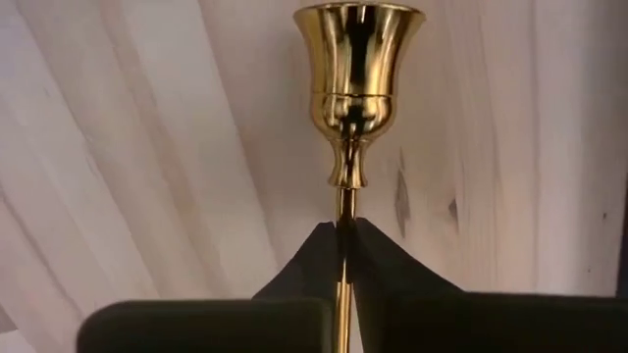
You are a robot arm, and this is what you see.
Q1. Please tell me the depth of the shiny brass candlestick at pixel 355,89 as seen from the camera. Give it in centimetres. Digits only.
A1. 8.5

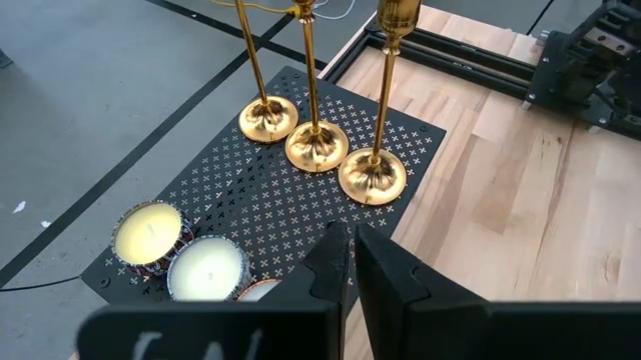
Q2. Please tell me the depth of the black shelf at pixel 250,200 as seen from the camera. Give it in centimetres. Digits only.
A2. 32.0

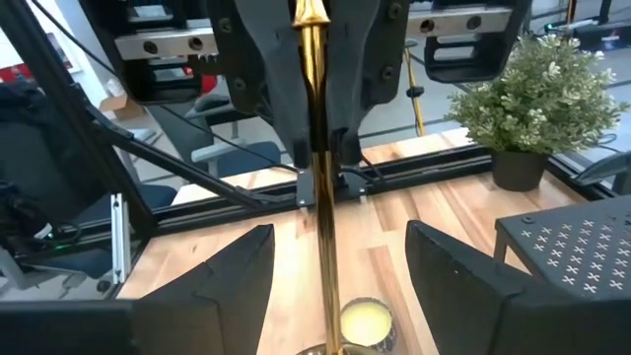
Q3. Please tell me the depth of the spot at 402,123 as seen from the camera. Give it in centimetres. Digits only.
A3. 277.4

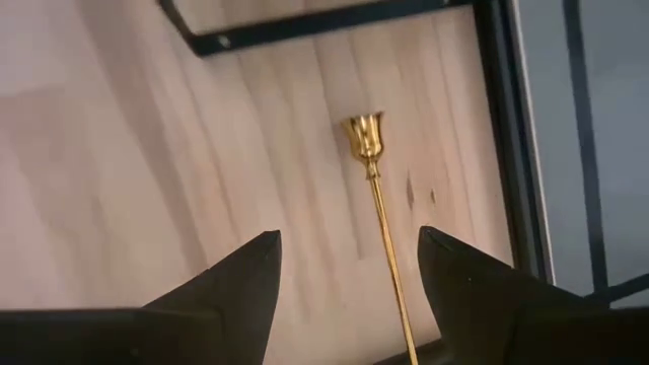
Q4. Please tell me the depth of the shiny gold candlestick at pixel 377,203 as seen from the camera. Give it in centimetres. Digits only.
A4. 25.9

